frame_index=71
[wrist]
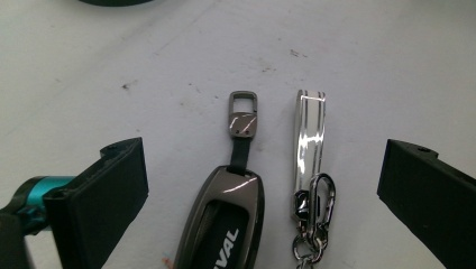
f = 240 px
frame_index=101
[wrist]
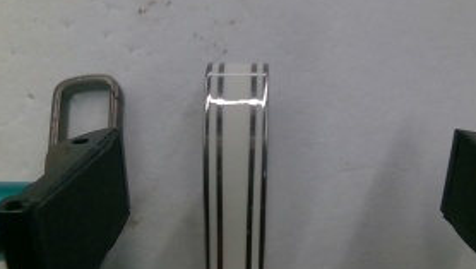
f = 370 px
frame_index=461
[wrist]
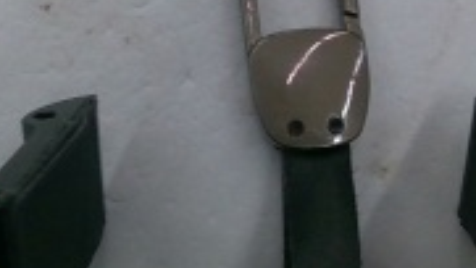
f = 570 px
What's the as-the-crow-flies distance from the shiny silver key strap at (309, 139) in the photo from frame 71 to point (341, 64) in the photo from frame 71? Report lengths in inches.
3.6 inches
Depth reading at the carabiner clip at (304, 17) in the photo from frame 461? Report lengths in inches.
4.3 inches
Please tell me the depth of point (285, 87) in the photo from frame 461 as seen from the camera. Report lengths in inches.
3.9 inches
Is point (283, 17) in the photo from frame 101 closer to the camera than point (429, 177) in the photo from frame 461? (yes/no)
no
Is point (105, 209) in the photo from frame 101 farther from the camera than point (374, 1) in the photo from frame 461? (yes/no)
no
